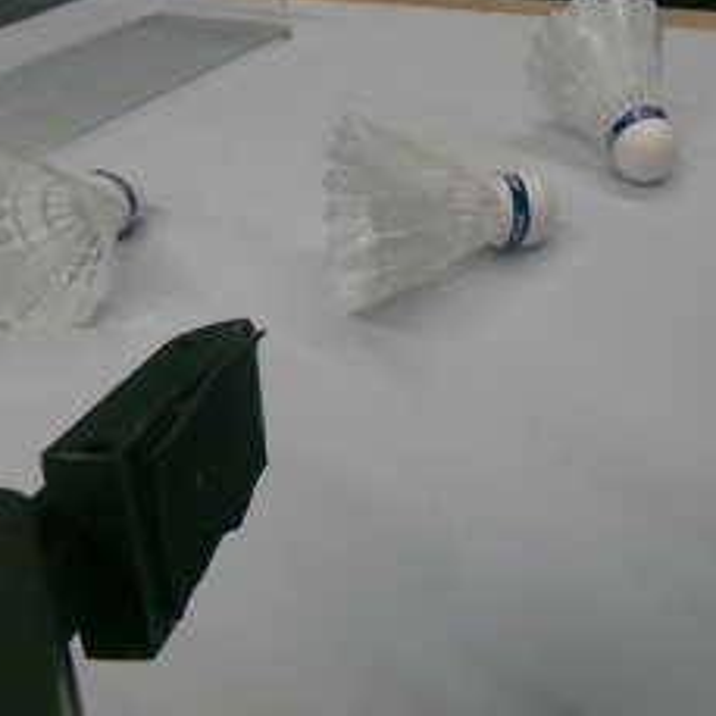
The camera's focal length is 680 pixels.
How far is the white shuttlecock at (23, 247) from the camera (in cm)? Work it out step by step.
Real size ≈ 5.8 cm
Edges: (11, 323), (37, 162)
Size in pixels = √((37 - 11)² + (323 - 162)²) = 163 px
Distance = focal length × real size / size in pixels = 680 × 5.8 / 163 = 24.2 cm
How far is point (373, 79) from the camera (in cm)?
38.6
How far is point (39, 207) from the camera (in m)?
0.24
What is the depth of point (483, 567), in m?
0.16
